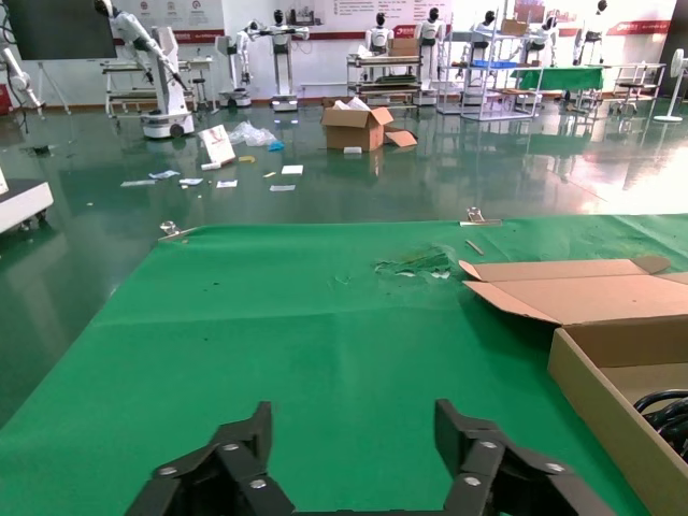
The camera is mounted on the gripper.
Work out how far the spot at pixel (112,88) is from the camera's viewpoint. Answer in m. Its depth is about 5.37m.
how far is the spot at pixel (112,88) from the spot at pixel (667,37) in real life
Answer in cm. The distance is about 711cm.
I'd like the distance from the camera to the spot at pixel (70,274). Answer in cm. Around 212cm.
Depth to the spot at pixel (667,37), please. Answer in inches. 209in.
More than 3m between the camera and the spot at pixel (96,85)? Yes.
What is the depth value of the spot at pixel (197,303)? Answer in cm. I'd estimate 54cm.
